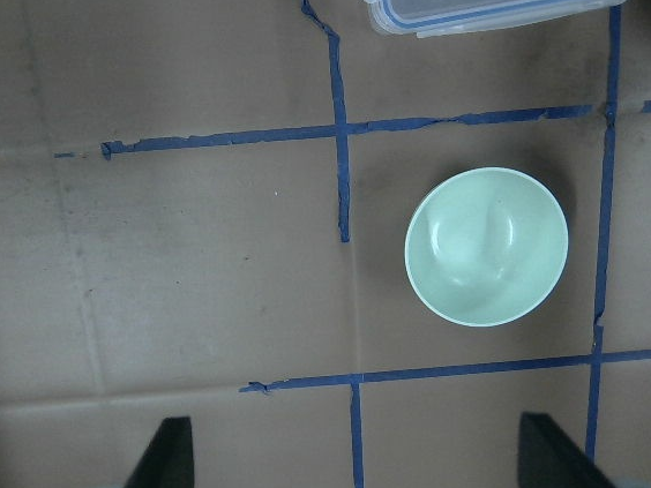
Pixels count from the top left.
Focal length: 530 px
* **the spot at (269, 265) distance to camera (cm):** 49.3
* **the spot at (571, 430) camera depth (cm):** 55.2
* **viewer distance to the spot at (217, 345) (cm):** 51.1
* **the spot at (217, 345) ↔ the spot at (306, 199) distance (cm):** 16.6
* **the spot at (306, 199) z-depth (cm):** 47.9
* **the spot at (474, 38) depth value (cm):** 45.0
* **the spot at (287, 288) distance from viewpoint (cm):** 50.0
